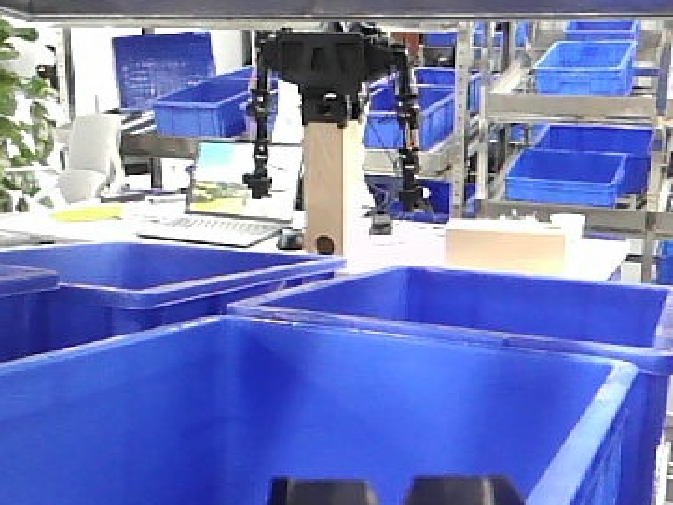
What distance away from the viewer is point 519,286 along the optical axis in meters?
1.060

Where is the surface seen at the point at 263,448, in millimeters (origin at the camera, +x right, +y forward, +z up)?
(-55, 692, -148)

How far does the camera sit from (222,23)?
3.627ft

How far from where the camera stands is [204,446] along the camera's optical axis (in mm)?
676

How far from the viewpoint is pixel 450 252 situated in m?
1.753

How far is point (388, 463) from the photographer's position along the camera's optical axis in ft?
2.153

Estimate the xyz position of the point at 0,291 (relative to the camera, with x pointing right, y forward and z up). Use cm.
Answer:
(-25.4, 71.7, -3.0)

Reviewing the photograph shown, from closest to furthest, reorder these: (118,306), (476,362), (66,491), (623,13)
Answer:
(66,491) < (476,362) < (118,306) < (623,13)

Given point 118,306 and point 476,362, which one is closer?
point 476,362

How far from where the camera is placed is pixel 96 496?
569 millimetres

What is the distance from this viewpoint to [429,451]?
644 mm

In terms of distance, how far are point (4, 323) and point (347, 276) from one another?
35.1 cm

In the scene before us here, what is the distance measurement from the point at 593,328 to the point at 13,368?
700mm

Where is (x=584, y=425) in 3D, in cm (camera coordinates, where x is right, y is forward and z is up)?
(11.7, 42.9, -8.2)

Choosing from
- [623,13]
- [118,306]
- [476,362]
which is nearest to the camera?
[476,362]

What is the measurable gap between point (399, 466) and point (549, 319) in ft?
1.465

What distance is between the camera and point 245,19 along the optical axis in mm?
1067

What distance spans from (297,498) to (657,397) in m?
0.570

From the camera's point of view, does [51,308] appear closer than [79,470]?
No

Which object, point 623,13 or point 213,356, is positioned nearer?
point 213,356

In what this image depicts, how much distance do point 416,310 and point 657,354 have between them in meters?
0.516

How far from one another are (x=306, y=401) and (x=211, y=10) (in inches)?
21.70

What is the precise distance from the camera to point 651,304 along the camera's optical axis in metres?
0.999
